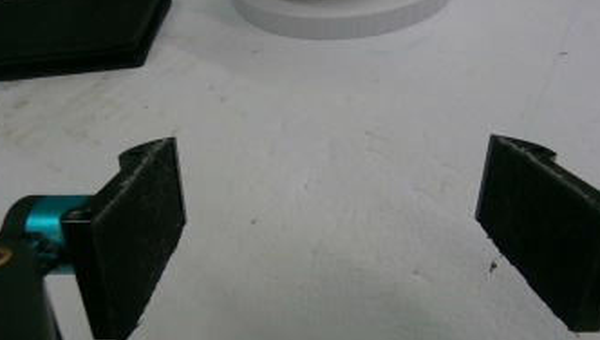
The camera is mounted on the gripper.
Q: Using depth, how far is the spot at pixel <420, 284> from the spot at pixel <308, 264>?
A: 4.0 centimetres
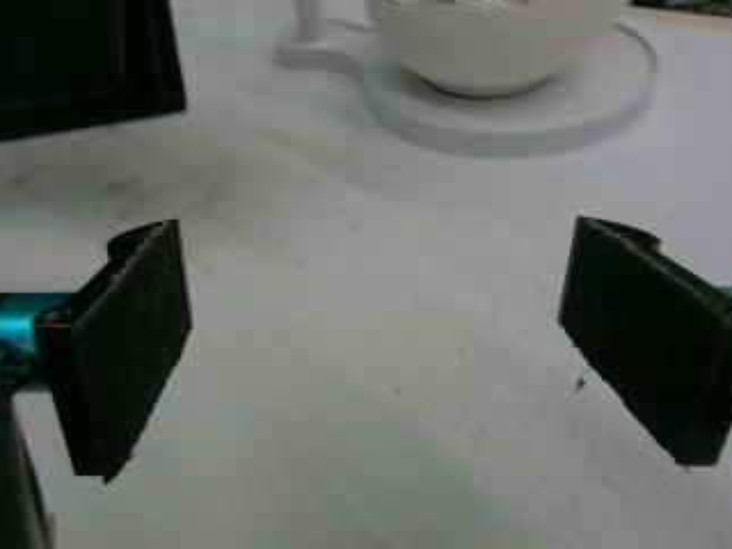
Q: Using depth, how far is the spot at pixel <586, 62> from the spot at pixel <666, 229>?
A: 13.0 centimetres
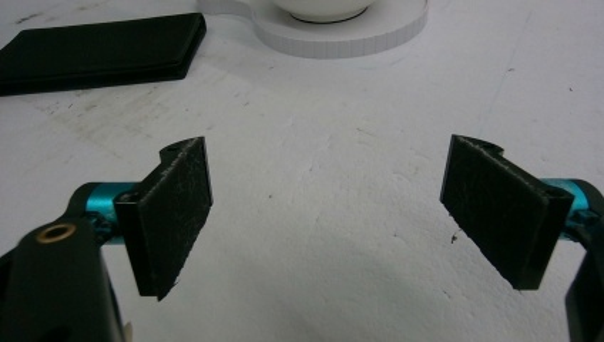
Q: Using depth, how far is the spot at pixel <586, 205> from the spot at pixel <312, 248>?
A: 9.8 centimetres
